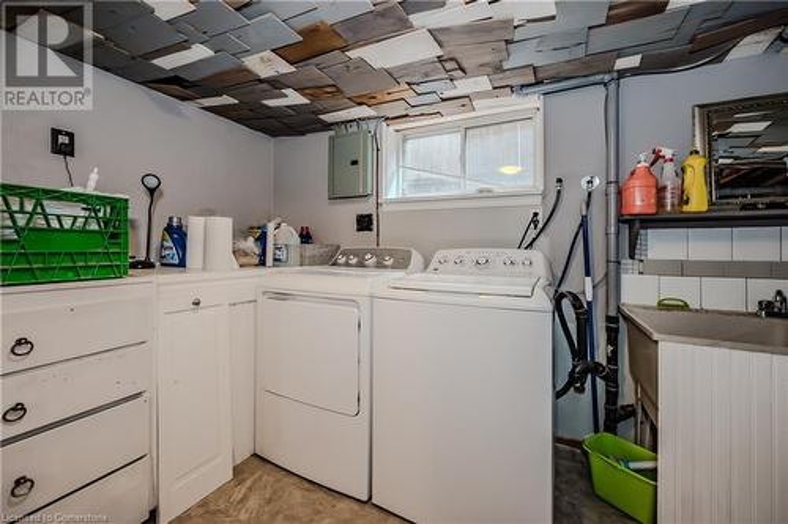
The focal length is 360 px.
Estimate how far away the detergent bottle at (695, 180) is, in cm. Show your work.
Opposite edges: (695, 149), (695, 212)
Real size ≈ 29.8 cm
Size in pixels = 212 - 149 = 63 px
Depth = focal length · real size / size in pixels = 360 · 29.8 / 63 = 170.3 cm
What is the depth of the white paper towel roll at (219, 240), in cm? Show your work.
Opposite edges: (221, 216), (221, 270)
Real size ≈ 29.0 cm
Size in pixels = 270 - 216 = 54 px
Depth = focal length · real size / size in pixels = 360 · 29.0 / 54 = 193.3 cm
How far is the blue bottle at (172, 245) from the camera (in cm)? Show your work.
Opposite edges: (173, 215), (172, 266)
Real size ≈ 29.1 cm
Size in pixels = √((173 - 172)² + (266 - 215)²) = 51 px
Depth = focal length · real size / size in pixels = 360 · 29.1 / 51 = 205.4 cm
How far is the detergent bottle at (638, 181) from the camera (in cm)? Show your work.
Opposite edges: (641, 154), (641, 215)
Real size ≈ 30.2 cm
Size in pixels = 215 - 154 = 61 px
Depth = focal length · real size / size in pixels = 360 · 30.2 / 61 = 178.2 cm
